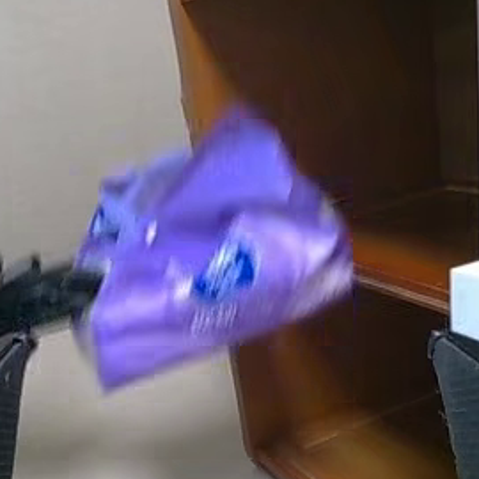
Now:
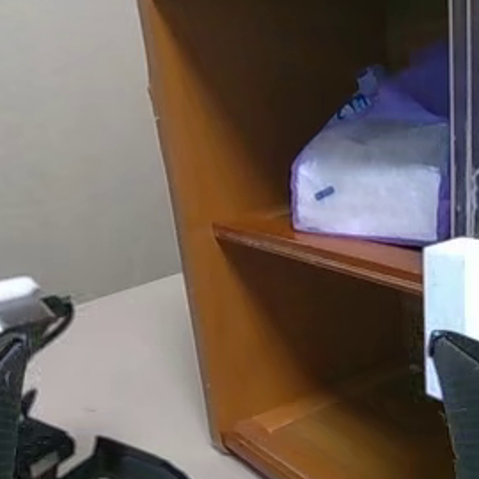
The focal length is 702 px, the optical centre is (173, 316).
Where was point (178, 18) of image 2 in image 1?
[210, 28]
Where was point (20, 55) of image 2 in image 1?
[70, 66]
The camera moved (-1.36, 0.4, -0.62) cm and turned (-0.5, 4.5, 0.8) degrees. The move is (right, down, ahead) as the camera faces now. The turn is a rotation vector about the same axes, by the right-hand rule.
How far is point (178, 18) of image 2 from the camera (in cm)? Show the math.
In image 1: (210, 28)
Lens distortion: small
With the camera's turn undone = (210, 28) rotated by (0.5, -4.5, -0.8) degrees = (151, 21)
Shift in x = 151 - 178 = -27 px
Pixels from centre = 151 - 173 = -22 px
Depth = (focal length * move right - pixels from centre * move ahead) / shift = (702 * (-1.36) - (-22) * (-0.62)) / (-27) = (-954.72 - 13.64) / (-27) = -968.36 / (-27) = 35.9 cm
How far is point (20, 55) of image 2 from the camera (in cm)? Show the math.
In image 1: (70, 66)
Lens distortion: small
With the camera's turn undone = (70, 66) rotated by (0.5, -4.5, -0.8) degrees = (9, 57)
Shift in x = 9 - 20 = -11 px
Pixels from centre = 9 - 173 = -164 px
Depth = (focal length * move right - pixels from centre * move ahead) / shift = (702 * (-1.36) - (-164) * (-0.62)) / (-11) = (-954.72 - 101.68) / (-11) = -1056.4 / (-11) = 96.0 cm
